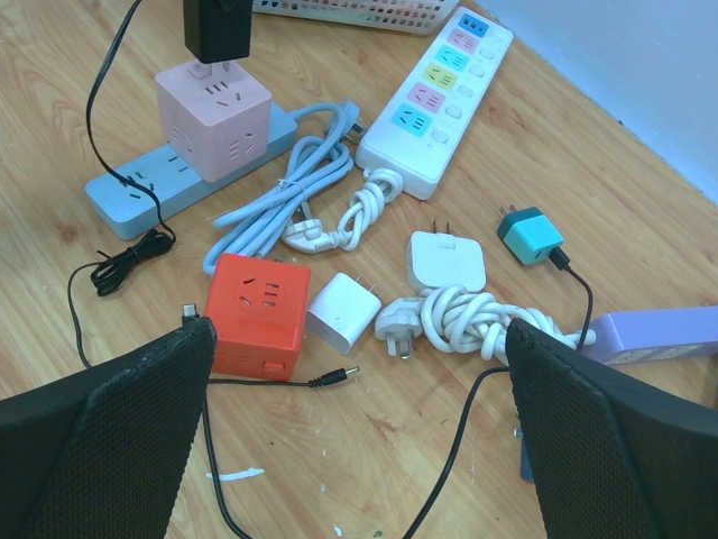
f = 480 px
Input: Assuming the axes x right, y down, z forward, what is the location of the adapter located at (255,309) in millimetres relative to the camera?
Output: (-74, 26, 290)
Input: Find the black plug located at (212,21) in the camera frame (x right, y down, z forward) and report its coordinates in millimetres.
Output: (-99, -147, 287)
